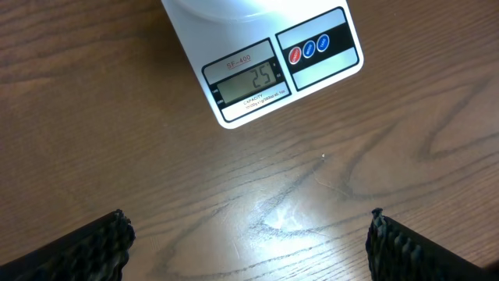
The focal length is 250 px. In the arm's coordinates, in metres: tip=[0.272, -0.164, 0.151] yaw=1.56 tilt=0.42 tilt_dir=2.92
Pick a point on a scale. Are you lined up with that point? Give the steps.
Scale: at (270, 49)
Going straight down, the gripper lands at: (236, 167)
Offset right in the image ≈ 0.030 m
Offset up in the image ≈ 0.110 m
Image right, in the arm's axes = (cos(yaw), sin(yaw)) = (cos(1.56), sin(1.56)) = (0.011, 1.000)
Image up, in the arm's axes = (-sin(yaw), cos(yaw)) = (-1.000, 0.011)
Move = offset right × image right + offset up × image up = 0.030 × (0.011, 1.000) + 0.110 × (-1.000, 0.011) = (-0.110, 0.031) m
New position = tip + move = (0.272, -0.164) + (-0.110, 0.031) = (0.162, -0.133) m
Distance to move = √((-0.110)² + 0.031²) = 0.114 m
Lined up (within 0.02 m)? 0.114 ≥ 0.02, so no
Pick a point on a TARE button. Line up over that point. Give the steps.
TARE button: at (323, 42)
Going straight down, the gripper lands at: (236, 167)
Offset right in the image ≈ 0.079 m
Offset up in the image ≈ 0.119 m
Image right, in the arm's axes = (cos(yaw), sin(yaw)) = (cos(1.56), sin(1.56)) = (0.011, 1.000)
Image up, in the arm's axes = (-sin(yaw), cos(yaw)) = (-1.000, 0.011)
Move = offset right × image right + offset up × image up = 0.079 × (0.011, 1.000) + 0.119 × (-1.000, 0.011) = (-0.118, 0.080) m
New position = tip + move = (0.272, -0.164) + (-0.118, 0.080) = (0.154, -0.084) m
Distance to move = √((-0.118)² + 0.080²) = 0.143 m
Lined up before moving (within 0.02 m)? 0.143 ≥ 0.02, so no
